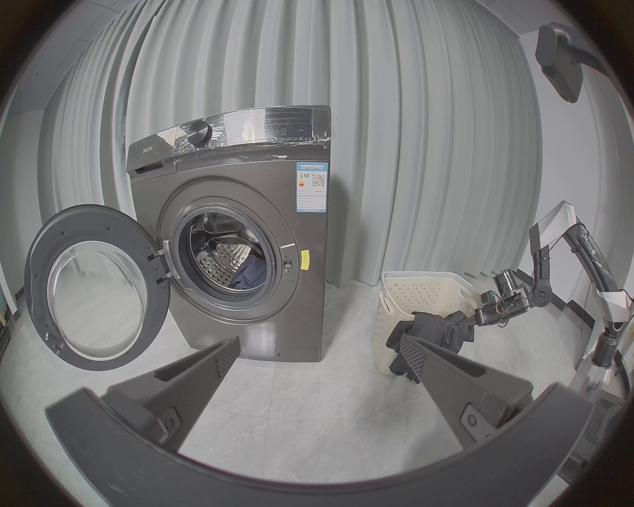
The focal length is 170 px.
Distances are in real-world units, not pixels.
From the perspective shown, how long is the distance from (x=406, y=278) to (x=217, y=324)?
0.745m

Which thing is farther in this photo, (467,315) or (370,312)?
(370,312)

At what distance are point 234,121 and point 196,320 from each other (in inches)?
25.46

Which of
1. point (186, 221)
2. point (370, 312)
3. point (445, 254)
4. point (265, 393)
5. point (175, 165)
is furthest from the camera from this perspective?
point (445, 254)

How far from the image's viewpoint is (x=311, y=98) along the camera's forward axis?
26.70 inches

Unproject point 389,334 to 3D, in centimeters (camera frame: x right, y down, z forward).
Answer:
(23.8, 26.9, 50.4)

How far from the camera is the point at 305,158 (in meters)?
0.338

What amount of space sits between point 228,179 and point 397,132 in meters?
0.882

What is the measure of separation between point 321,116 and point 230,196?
0.274 meters

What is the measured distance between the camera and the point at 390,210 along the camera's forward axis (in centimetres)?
94.3

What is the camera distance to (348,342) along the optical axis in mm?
736

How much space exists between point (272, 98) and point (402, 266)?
126.2cm

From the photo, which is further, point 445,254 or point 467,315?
point 445,254

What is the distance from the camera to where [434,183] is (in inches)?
35.76

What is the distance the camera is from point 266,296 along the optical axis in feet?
1.601

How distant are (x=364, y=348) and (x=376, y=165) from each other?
0.954 meters

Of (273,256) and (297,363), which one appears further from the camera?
(297,363)

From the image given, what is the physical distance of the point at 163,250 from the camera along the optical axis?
413mm

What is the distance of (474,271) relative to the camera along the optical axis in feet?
3.953

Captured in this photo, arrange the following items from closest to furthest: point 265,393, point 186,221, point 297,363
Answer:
point 186,221
point 265,393
point 297,363

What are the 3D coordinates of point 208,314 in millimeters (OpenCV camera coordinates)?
(-374, 215, 519)

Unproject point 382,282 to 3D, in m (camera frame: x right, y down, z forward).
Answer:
(0.238, 0.108, 0.598)

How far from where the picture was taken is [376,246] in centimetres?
104.4
